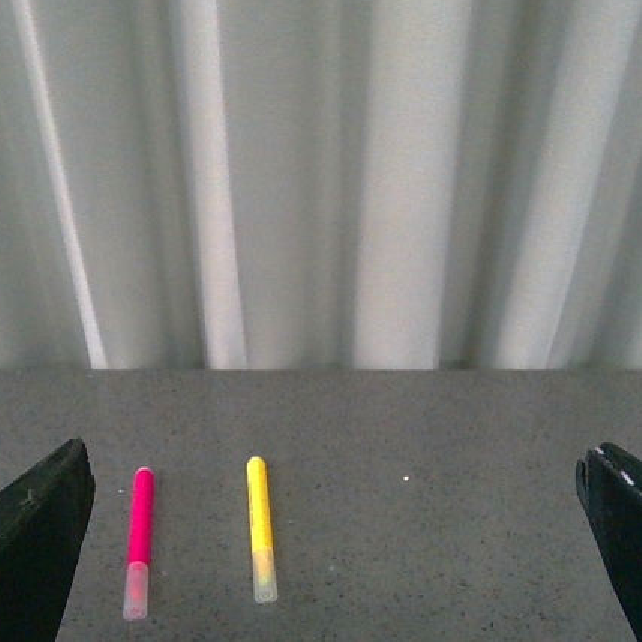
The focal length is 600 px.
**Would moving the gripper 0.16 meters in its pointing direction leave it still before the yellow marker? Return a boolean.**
true

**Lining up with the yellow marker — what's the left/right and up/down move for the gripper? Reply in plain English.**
Shift it 0.025 meters left and 0.281 meters down.

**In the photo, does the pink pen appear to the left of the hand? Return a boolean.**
true

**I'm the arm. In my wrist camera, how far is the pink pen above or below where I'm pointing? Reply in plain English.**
0.281 meters down in the tool frame.

